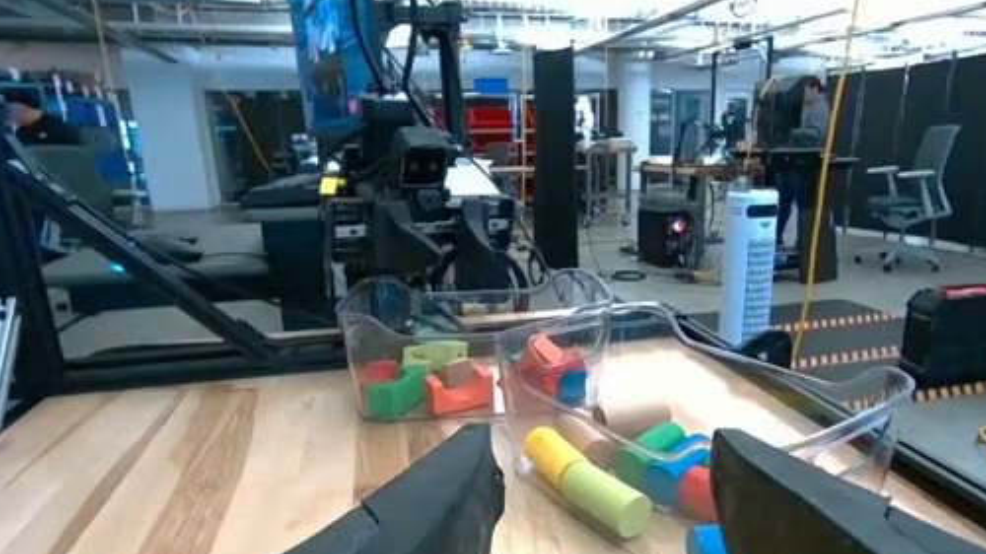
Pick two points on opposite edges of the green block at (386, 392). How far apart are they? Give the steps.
Physical span ≈ 4.9 cm
Opposite edges: (367, 392), (422, 392)
Apparent span = 422 - 367 = 55 px
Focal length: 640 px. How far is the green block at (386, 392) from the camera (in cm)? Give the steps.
Depth = focal length · physical span / apparent span = 640 · 4.9 / 55 = 57.0 cm
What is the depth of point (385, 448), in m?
0.531
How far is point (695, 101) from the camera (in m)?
5.392
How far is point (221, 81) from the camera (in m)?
4.421
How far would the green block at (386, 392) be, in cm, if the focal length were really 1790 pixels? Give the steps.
Depth = focal length · physical span / apparent span = 1790 · 4.9 / 55 = 159.5 cm
